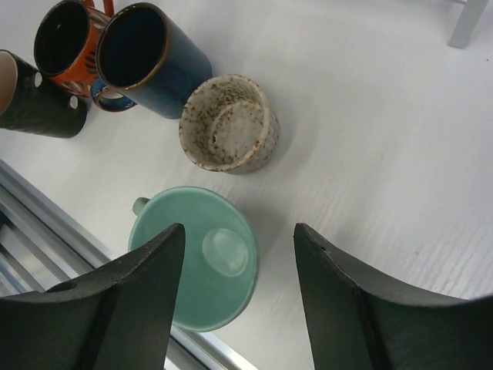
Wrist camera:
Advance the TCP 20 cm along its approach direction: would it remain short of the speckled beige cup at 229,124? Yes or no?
No
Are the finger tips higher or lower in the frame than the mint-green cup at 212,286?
In the frame, the finger tips appear higher than the mint-green cup at 212,286.
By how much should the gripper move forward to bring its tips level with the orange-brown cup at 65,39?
22.3 cm ahead.
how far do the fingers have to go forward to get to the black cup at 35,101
The black cup at 35,101 is 15.1 cm ahead.
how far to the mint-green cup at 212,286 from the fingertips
approx 8.3 cm
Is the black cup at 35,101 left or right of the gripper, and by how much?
18.5 cm to the left.
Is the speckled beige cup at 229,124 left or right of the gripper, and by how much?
1.0 cm to the left, roughly.
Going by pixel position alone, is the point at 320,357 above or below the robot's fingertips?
The point at 320,357 appears below the robot's fingertips in the image.
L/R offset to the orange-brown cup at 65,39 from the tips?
17.5 cm to the left or so.
